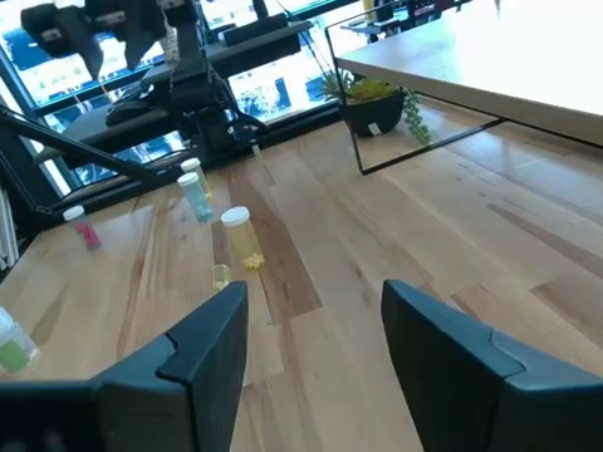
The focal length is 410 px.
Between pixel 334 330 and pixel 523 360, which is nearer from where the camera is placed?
pixel 523 360

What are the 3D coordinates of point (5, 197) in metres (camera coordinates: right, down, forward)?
(-0.491, -0.047, 0.648)

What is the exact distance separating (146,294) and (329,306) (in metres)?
0.21

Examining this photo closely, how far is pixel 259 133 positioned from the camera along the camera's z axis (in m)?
0.74

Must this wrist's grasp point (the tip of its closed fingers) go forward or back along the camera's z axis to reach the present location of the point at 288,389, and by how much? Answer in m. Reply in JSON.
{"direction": "forward", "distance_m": 0.165}

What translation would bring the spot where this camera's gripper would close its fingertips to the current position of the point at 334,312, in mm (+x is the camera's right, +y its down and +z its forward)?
(21, 50, 217)

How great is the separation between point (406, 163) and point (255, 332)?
0.30m

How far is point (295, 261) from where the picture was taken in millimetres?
400

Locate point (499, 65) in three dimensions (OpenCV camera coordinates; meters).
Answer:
(0.121, -0.098, 0.254)

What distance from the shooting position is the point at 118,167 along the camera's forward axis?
682mm

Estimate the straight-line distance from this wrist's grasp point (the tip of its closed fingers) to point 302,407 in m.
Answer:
0.18

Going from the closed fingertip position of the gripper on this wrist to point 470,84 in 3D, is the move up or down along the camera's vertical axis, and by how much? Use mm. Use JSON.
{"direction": "up", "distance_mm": 100}

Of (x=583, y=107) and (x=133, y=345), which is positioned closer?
(x=583, y=107)

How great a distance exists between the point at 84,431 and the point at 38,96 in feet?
8.72

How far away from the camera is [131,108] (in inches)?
42.14

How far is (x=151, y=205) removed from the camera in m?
0.65

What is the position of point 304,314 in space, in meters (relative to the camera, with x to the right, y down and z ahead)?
(0.002, 0.072, 0.333)

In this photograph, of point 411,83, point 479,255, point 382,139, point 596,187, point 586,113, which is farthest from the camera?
point 382,139

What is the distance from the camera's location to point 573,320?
0.26 m

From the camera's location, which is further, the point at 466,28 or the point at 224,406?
the point at 466,28

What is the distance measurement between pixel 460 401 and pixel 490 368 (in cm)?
1.1

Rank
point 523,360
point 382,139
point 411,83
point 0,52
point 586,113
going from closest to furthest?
point 523,360
point 586,113
point 411,83
point 382,139
point 0,52

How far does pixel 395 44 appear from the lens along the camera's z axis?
419 mm

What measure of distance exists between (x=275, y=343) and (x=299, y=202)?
0.23m

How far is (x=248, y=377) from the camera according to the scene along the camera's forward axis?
0.956 ft

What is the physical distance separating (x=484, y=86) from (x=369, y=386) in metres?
0.19

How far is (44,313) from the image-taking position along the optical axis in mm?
452
